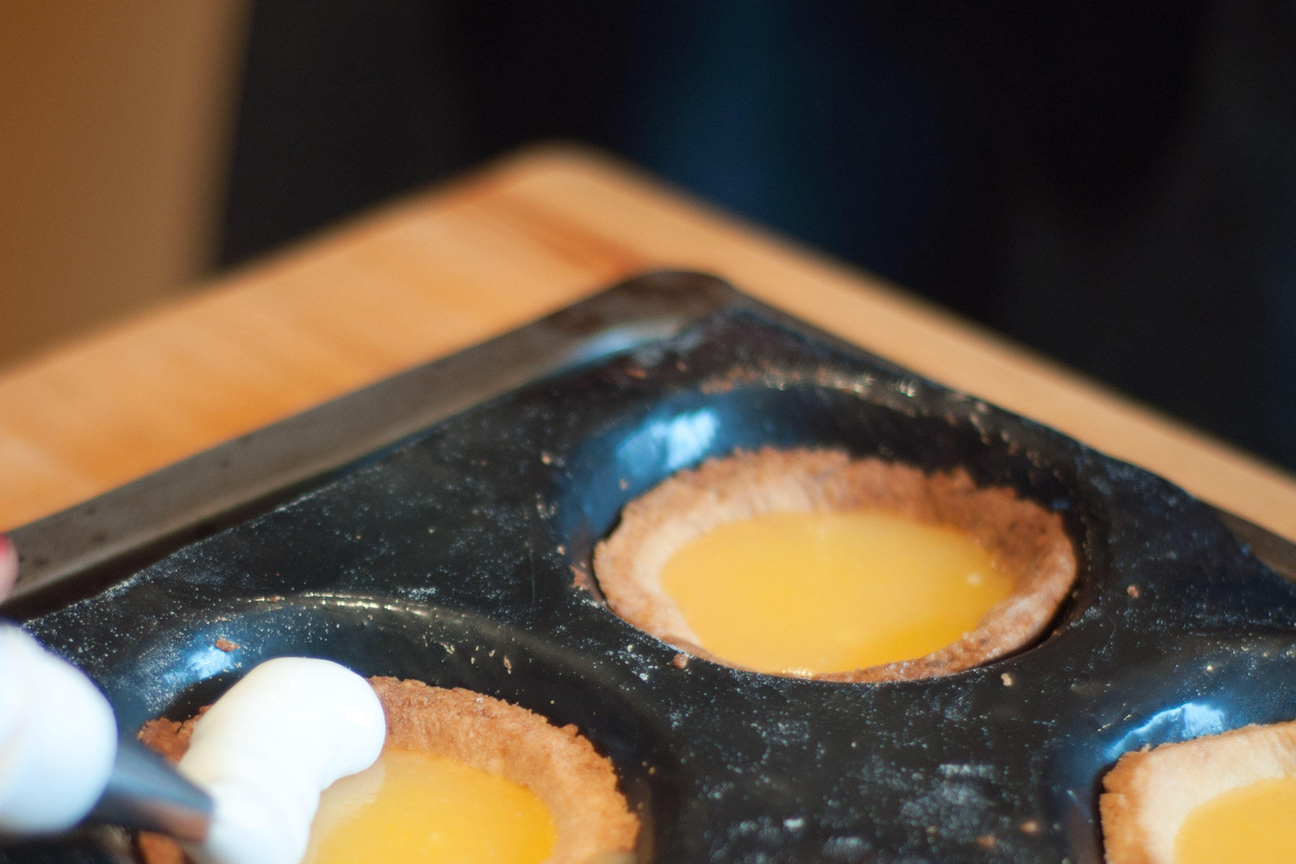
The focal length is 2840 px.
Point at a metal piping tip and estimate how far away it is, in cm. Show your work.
Pixel: (152, 796)
Edges: (110, 774), (211, 826)
Size in the image = √((211 - 110)² + (826 - 774)²) = 114 px
True size ≈ 1.8 cm
Distance = focal length × true size / size in the image = 2840 × 1.8 / 114 = 44.8 cm
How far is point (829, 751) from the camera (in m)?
0.500
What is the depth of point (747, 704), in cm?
51.1
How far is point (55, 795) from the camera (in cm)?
42.9
